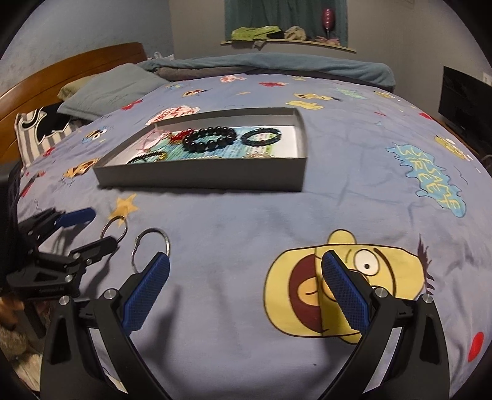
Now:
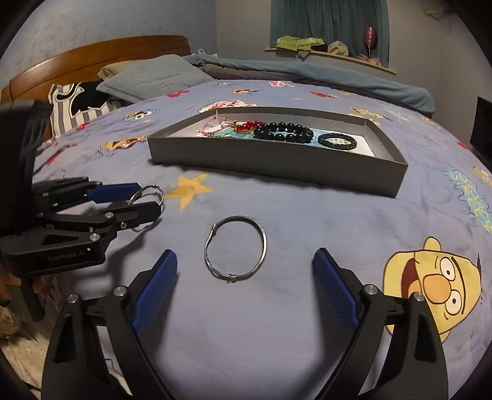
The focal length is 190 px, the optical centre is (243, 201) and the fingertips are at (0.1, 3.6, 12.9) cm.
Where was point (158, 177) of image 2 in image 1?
[103, 200]
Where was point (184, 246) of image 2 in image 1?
[121, 257]
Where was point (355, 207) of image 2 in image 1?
[247, 208]
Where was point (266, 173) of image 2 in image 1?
[180, 185]
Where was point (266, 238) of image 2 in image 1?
[169, 245]
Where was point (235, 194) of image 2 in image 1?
[153, 209]
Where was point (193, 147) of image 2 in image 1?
[125, 172]
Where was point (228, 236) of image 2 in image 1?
[147, 245]
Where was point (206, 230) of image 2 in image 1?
[133, 242]
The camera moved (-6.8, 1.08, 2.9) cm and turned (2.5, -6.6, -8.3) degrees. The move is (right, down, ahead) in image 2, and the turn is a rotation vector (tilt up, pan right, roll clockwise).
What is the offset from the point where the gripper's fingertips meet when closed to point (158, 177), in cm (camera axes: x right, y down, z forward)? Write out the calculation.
Match in image 1: (103, 200)
Lens distortion: too large to triangulate
Depth by eye ~ 20.3 cm
Right of the camera ~ -9.8 cm
Down from the camera ~ -2.8 cm
Offset = (right, down, depth) - fingertips = (-9.8, -2.8, 20.3) - (0.1, 3.6, 12.9) = (-9.9, -6.4, 7.4) cm
If I closed now, would that point be between the fingertips? no
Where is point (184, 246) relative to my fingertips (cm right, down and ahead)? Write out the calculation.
Match in image 1: (121, 257)
Lens distortion: too large to triangulate
Depth by eye ~ 14.0 cm
Right of the camera ~ -4.5 cm
Down from the camera ~ 3.4 cm
Offset = (right, down, depth) - fingertips = (-4.5, 3.4, 14.0) - (0.1, 3.6, 12.9) = (-4.6, -0.2, 1.1) cm
If I closed now, would that point be between the fingertips? maybe
